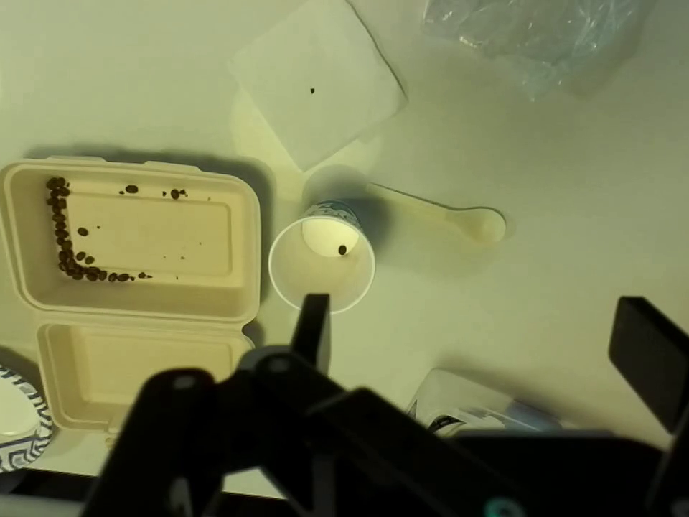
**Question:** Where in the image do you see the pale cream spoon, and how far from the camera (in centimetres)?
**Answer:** (446, 210), 52.6 cm

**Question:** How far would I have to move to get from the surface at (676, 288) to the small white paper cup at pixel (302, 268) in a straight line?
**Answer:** The distance is about 39.7 cm.

